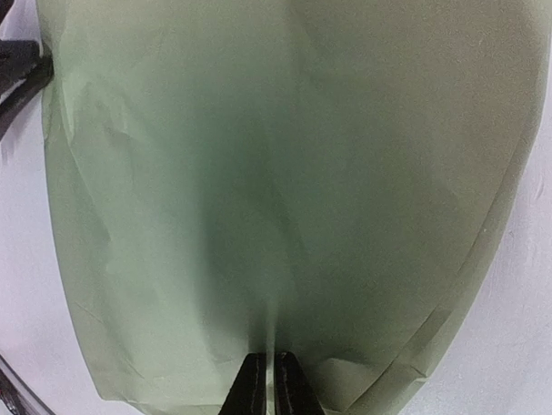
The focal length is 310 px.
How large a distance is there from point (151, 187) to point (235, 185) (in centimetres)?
3.3

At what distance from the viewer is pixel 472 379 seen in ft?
0.23

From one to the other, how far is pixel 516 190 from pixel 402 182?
0.03 m

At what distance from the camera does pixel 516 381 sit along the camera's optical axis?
0.06 meters

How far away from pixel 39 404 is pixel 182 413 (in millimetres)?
288

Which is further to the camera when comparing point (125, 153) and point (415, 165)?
point (125, 153)

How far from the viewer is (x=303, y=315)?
0.09 meters

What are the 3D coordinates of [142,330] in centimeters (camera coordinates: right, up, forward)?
(-5.5, -5.1, 11.5)

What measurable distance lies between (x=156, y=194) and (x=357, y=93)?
70mm

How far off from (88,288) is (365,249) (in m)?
0.13

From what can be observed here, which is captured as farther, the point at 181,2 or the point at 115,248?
the point at 115,248

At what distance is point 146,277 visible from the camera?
0.11 meters

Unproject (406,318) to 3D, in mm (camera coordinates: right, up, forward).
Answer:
(34, -29, 74)

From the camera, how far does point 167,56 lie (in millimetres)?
90

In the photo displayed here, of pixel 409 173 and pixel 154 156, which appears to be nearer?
pixel 409 173

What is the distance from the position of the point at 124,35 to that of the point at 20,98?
85mm

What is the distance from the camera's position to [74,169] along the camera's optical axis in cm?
12.0

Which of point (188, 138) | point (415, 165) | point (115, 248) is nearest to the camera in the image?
point (415, 165)

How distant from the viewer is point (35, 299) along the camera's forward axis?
0.17 meters

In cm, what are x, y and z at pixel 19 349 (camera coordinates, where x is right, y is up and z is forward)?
(-26.9, -14.9, 22.9)

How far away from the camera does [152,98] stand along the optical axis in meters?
0.10

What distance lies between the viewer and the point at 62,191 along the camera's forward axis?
0.13 m

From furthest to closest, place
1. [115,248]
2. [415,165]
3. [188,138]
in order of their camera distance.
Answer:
[115,248] > [188,138] > [415,165]
